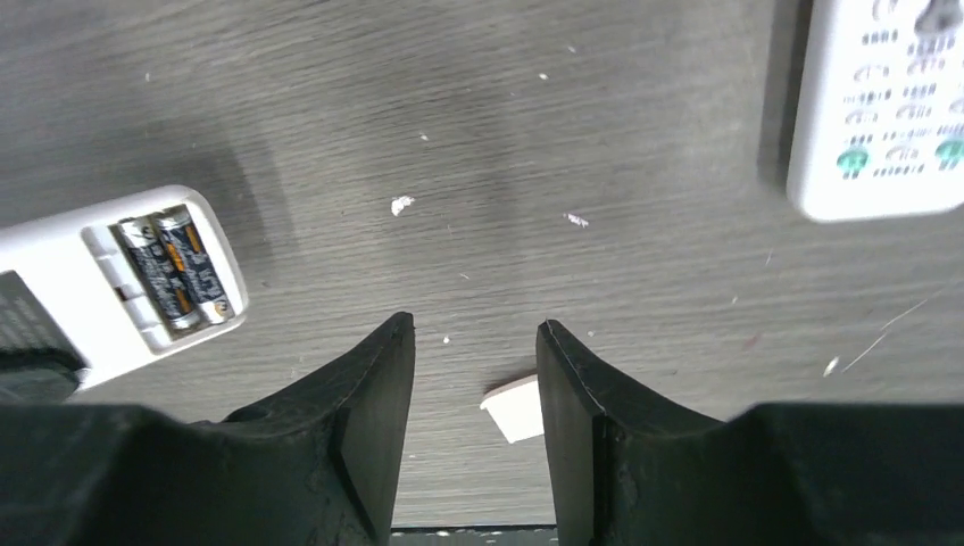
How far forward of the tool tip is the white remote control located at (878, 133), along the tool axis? Approx. 35 millimetres.
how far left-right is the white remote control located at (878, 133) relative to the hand 113 millimetres to the right.
